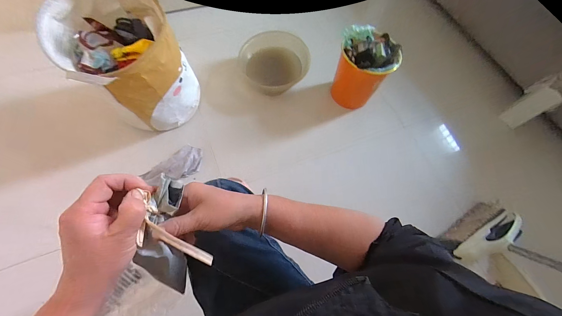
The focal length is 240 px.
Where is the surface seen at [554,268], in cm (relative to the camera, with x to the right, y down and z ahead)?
(64.9, 26.2, 56.4)

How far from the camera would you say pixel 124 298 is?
68.1 centimetres

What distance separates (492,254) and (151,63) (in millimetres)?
1138

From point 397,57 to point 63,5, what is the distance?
42.73 inches

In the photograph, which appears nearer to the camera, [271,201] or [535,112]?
[271,201]

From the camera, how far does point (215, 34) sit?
106.0cm

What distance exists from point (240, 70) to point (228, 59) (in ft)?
0.271

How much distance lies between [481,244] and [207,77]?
116.2cm

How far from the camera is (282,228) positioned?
0.306 meters

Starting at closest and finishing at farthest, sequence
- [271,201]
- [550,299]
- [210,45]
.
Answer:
1. [271,201]
2. [550,299]
3. [210,45]

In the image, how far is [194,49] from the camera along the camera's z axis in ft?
3.504

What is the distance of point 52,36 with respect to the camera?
2.166 ft

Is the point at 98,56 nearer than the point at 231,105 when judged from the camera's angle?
Yes

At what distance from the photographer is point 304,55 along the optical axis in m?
1.035

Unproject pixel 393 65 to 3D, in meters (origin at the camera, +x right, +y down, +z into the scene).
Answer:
(0.415, -0.342, 0.874)

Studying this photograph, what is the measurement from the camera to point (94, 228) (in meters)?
0.218

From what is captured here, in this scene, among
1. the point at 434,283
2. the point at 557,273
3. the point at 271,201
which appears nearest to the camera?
the point at 434,283

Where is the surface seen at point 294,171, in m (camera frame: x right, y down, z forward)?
(0.048, 0.047, 0.855)

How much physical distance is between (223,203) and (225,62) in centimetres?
89.9

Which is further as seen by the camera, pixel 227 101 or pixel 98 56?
pixel 227 101

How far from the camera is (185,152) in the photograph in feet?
2.898

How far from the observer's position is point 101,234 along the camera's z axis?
0.220 metres

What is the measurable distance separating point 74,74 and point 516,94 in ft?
6.074
